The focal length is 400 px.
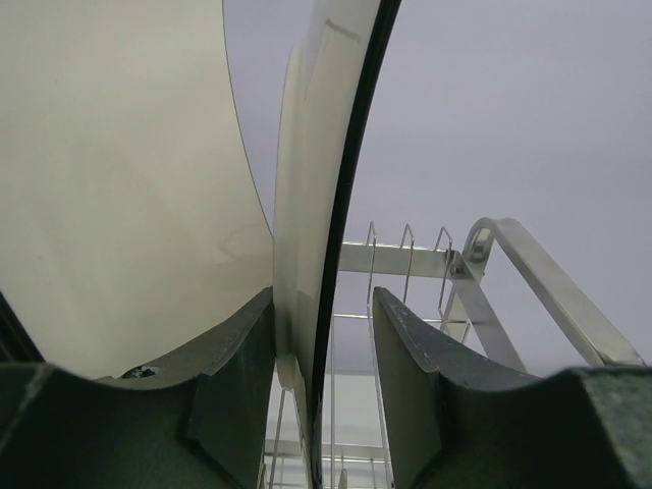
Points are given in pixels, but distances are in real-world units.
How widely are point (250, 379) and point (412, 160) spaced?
47.0 centimetres

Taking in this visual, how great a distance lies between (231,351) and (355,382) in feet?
2.041

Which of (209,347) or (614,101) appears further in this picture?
(614,101)

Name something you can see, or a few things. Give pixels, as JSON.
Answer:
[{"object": "white plate", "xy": [122, 183]}, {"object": "round plate", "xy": [306, 204]}]

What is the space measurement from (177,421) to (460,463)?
4.3 cm

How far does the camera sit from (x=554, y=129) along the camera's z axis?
0.511m

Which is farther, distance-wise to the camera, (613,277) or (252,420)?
(613,277)

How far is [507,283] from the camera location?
61.8cm

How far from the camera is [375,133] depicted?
1.681ft

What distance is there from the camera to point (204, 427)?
0.218 ft

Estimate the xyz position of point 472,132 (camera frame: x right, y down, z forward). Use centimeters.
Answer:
(18.6, -15.2, 51.3)

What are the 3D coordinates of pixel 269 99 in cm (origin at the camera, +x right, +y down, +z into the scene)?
(-7.2, -18.6, 49.0)

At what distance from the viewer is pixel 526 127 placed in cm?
51.0

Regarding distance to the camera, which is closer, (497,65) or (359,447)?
(497,65)

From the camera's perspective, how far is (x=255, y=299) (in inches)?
5.16

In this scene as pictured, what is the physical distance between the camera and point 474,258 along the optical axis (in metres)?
0.331

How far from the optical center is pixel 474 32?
0.459 meters

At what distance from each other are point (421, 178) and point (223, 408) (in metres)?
0.501
